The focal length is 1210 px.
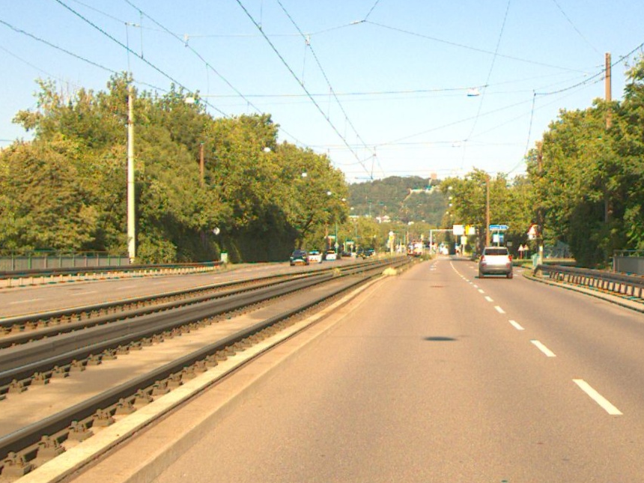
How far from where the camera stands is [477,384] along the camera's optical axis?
1313cm

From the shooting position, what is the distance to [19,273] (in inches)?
1969

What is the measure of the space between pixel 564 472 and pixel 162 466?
2.68 metres

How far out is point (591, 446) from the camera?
360 inches

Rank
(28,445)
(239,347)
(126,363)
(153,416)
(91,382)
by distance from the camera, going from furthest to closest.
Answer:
(239,347) → (126,363) → (91,382) → (153,416) → (28,445)

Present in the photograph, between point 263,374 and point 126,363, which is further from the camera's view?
point 126,363

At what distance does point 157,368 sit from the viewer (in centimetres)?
1482

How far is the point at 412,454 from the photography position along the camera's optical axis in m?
8.96

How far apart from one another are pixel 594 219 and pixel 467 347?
56.9m

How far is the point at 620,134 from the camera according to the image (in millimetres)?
62457

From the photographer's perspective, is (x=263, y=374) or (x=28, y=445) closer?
(x=28, y=445)

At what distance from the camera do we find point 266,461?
28.3 ft

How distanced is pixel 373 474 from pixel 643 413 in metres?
3.80

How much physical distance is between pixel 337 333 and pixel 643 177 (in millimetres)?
41322

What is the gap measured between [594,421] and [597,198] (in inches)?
2515

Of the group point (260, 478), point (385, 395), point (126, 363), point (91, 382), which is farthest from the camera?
point (126, 363)

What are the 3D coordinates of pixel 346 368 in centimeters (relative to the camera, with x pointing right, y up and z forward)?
(30, -147, 1477)

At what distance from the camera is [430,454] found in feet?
29.2

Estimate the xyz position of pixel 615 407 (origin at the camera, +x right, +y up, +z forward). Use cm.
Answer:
(276, -150, 1122)

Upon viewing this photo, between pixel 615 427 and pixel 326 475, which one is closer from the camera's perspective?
pixel 326 475

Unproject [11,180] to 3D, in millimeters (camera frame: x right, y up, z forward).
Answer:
(-19591, 3663, 79580)

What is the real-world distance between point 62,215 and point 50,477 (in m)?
72.2

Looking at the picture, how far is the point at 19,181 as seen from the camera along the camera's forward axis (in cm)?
7817
